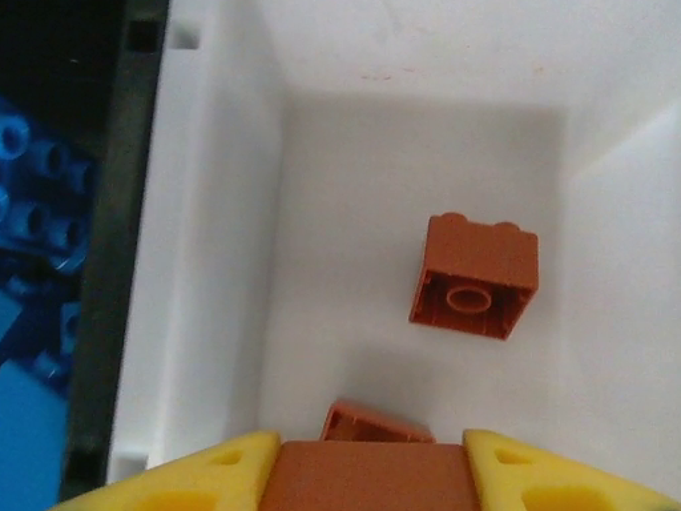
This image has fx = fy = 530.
what's the gap in depth from the spot at pixel (57, 387) to the spot at pixel (575, 123)
I need it in mm. Close to 44 mm.
what's the gap in depth from the spot at pixel (200, 148) to the spot at pixel (617, 260)
I need it in mm. Close to 25 mm.
what's the gap in depth from the spot at pixel (633, 415) to the spot at pixel (323, 59)
I need it in mm. Close to 42 mm.
How far off is the white rectangular tray seen at (637, 137) from whoever took this picture? I need it in mm. I'd estimate 127 mm.
camera to the spot at pixel (229, 67) distance pls
I need it in mm. It's roughly 122 mm from the lens.
